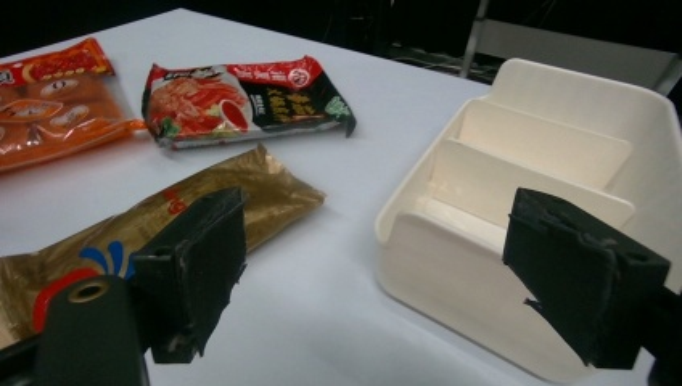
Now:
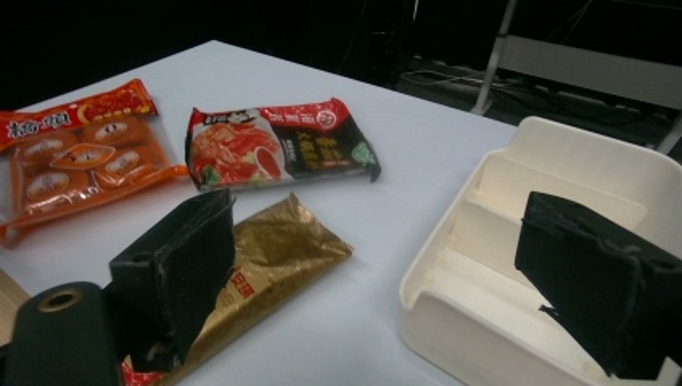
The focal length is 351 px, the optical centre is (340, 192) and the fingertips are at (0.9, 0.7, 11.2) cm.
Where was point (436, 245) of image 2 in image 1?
[415, 187]
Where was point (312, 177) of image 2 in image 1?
[283, 131]
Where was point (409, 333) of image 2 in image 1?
[387, 275]
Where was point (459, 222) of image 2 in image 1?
[439, 164]
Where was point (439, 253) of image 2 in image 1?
[419, 199]
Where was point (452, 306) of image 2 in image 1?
[433, 223]
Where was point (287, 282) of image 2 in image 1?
[252, 228]
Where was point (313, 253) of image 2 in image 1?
[281, 200]
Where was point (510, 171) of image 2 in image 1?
[493, 115]
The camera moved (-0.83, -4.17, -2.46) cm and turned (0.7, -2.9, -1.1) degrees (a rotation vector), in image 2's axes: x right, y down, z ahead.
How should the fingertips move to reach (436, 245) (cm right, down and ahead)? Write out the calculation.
In image 1: (415, 187)
Lens distortion: small
Without the rotation = (415, 187) rotated by (-0.7, 2.9, 1.1) degrees = (434, 193)
Parallax in y = 193 − 245 = -52 px
Pixels from centre = 193 − 192 = 1 px
Depth = (focal length × move down − pixels from centre × move ahead) ÷ parallax = (351 × (-4.17) − 1 × (-2.46)) ÷ (-52) = (-1463.67 − (-2.46)) ÷ (-52) = -1461.21 ÷ (-52) = 28.1 cm
Right of the camera = (x − centre x) × depth ÷ focal length = (436 − 340) × 28.1 ÷ 351 = 7.7 cm
Down from the camera = (y − centre y) × depth ÷ focal length = (245 − 192) × 28.1 ÷ 351 = 4.2 cm
Offset = (right, down, depth) − fingertips = (7.7, 4.2, 28.1) − (0.9, 0.7, 11.2) = (6.8, 3.5, 16.9) cm
Is that point where the fingertips would close? no
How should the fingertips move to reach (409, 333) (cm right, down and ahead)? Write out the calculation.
In image 1: (387, 275)
Lens distortion: small
Without the rotation = (387, 275) rotated by (-0.7, 2.9, 1.1) degrees = (404, 281)
Parallax in y = 281 − 333 = -52 px
Pixels from centre = 281 − 192 = 89 px
Depth = (focal length × move down − pixels from centre × move ahead) ÷ parallax = (351 × (-4.17) − 89 × (-2.46)) ÷ (-52) = (-1463.67 − (-218.94)) ÷ (-52) = -1244.73 ÷ (-52) = 23.9 cm
Right of the camera = (x − centre x) × depth ÷ focal length = (409 − 340) × 23.9 ÷ 351 = 4.7 cm
Down from the camera = (y − centre y) × depth ÷ focal length = (333 − 192) × 23.9 ÷ 351 = 9.6 cm
Offset = (right, down, depth) − fingertips = (4.7, 9.6, 23.9) − (0.9, 0.7, 11.2) = (3.8, 8.9, 12.7) cm
Is that point where the fingertips would close? no
